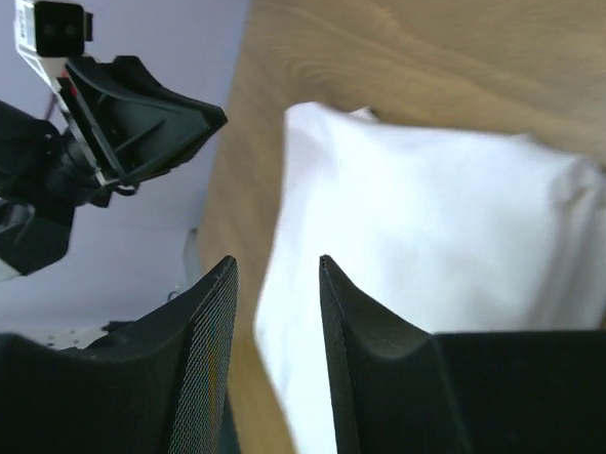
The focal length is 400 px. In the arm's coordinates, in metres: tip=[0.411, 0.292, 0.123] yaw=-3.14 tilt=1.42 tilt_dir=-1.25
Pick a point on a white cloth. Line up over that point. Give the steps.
White cloth: pixel (469, 231)
Spot straight below the gripper: (476, 281)
Error right in the image: about 0.016 m
Error up in the image: about 0.019 m
Image right, in the arm's axes = (cos(yaw), sin(yaw)) = (cos(-3.14), sin(-3.14)) = (-1.000, -0.002)
Image up, in the arm's axes = (-sin(yaw), cos(yaw)) = (0.002, -1.000)
Move = error right * image right + error up * image up = 0.016 * (-1.000, -0.002) + 0.019 * (0.002, -1.000) = (-0.016, -0.019) m
Goal = tip + move = (0.411, 0.292) + (-0.016, -0.019) = (0.395, 0.273) m
Distance to move = sqrt((-0.016)^2 + (-0.019)^2) = 0.025 m
Already lined up (within 0.02 m)? 0.025 >= 0.02, so no
